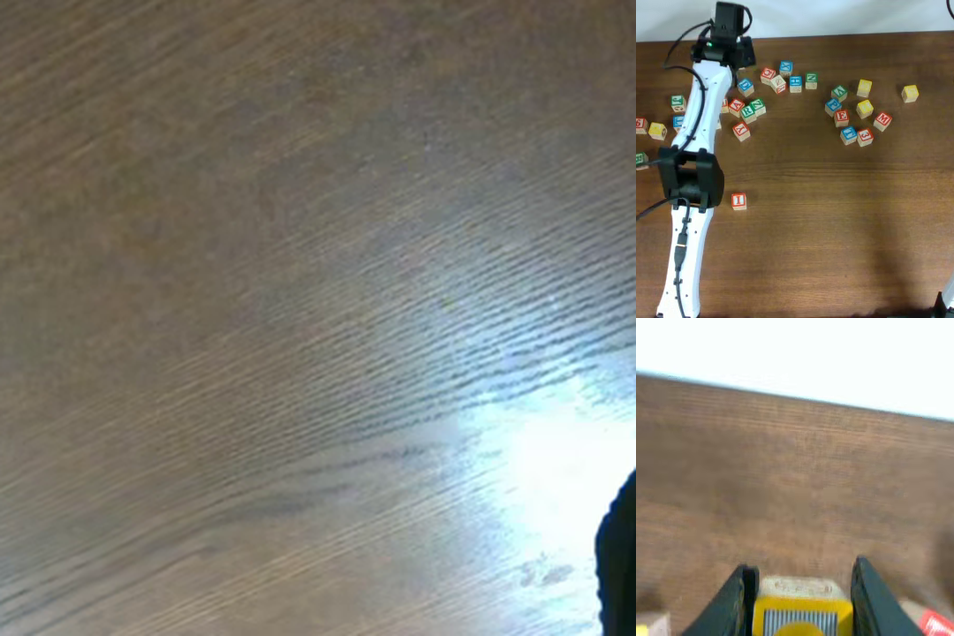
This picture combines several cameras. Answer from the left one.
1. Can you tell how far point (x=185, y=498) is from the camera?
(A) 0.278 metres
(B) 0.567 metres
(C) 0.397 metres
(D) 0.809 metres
A
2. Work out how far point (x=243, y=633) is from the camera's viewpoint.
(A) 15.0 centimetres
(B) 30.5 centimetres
B
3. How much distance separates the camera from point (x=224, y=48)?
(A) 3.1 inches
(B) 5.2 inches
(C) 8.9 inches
C
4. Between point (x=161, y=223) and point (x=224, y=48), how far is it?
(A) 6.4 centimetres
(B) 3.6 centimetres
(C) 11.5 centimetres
A
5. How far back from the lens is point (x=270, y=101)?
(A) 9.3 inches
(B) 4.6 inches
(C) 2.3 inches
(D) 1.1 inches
A
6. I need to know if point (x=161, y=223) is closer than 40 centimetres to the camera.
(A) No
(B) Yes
B
